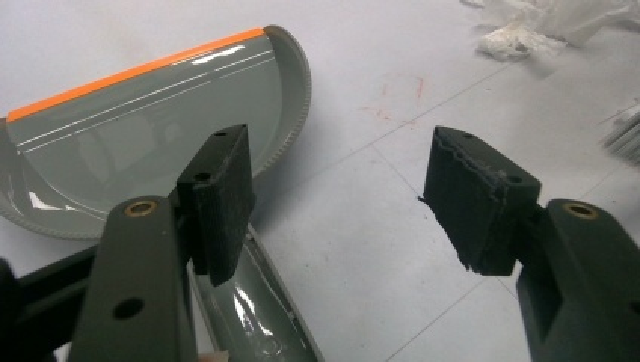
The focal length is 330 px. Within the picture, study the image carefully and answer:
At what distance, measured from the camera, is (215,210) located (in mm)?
80

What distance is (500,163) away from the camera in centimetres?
8.6

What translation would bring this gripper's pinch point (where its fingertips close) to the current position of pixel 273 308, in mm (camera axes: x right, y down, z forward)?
(-21, 49, 6)

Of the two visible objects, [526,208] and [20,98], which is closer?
[526,208]

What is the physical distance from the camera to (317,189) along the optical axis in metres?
0.180

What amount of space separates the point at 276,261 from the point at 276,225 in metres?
0.019

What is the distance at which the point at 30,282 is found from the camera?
0.065 metres

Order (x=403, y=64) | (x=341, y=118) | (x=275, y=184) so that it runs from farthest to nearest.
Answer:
(x=403, y=64) → (x=341, y=118) → (x=275, y=184)

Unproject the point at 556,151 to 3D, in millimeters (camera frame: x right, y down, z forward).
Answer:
(139, -17, 191)

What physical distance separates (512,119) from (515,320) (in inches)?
4.80

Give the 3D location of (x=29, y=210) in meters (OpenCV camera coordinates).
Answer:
(-0.152, 0.015, 0.170)

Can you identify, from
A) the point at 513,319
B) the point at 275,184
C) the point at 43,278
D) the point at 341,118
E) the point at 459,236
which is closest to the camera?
the point at 43,278

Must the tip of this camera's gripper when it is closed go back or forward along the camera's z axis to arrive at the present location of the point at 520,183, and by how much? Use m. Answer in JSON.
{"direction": "back", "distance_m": 0.031}

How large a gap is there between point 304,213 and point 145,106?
13.0cm

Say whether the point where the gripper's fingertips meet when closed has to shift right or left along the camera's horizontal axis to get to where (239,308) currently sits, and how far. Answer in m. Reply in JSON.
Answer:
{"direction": "left", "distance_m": 0.033}

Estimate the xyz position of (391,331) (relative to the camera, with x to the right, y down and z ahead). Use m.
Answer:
(0.031, 0.065, 0.142)

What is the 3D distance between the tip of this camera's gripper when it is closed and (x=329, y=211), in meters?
0.068

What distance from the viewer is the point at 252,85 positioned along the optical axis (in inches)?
8.67

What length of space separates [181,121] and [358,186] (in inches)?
4.64

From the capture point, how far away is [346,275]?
0.509 ft

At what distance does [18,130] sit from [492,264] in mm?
264

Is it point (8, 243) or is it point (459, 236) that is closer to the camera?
point (459, 236)

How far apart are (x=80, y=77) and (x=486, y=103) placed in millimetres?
278

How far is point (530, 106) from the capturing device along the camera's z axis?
8.27 inches

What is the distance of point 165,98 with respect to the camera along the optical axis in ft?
0.704

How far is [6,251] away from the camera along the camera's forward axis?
161mm
